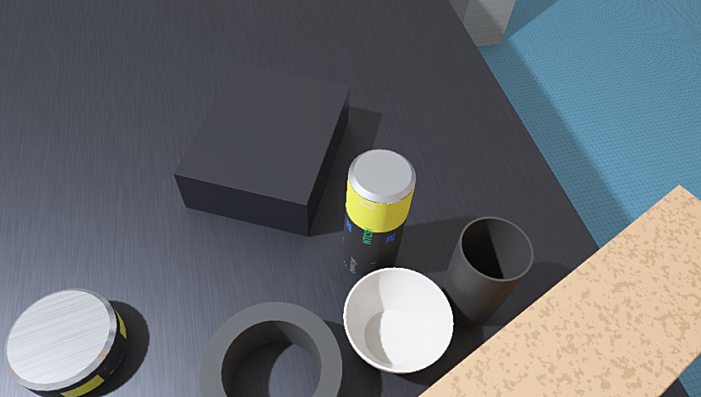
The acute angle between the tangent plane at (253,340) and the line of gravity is 0°.
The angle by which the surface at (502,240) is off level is 89°.
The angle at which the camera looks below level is 55°.
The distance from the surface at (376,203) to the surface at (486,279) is 10 cm.
